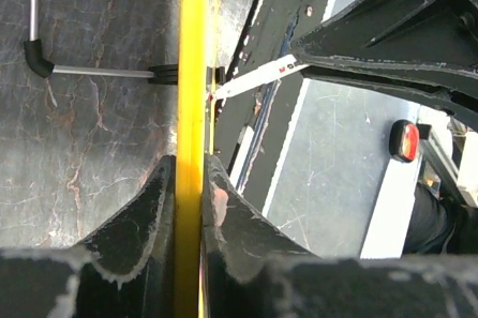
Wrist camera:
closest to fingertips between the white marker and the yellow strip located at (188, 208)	the yellow strip
